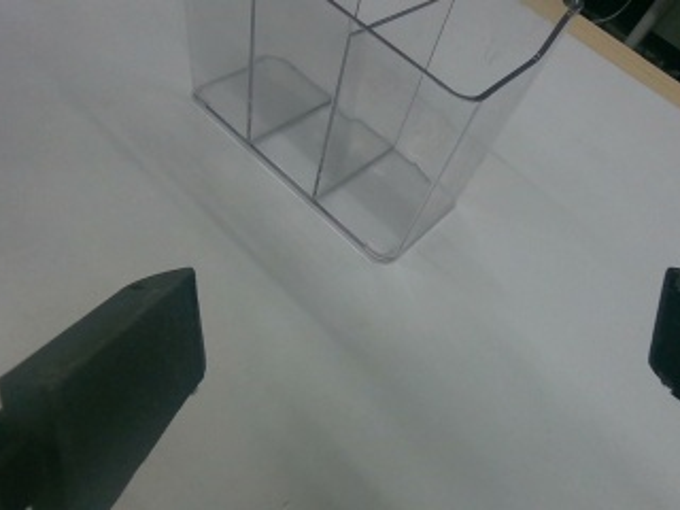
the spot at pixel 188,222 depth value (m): 0.186
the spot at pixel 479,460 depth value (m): 0.155
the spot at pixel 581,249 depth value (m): 0.217
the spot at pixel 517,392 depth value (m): 0.171
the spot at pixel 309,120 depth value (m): 0.169
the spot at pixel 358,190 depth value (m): 0.177
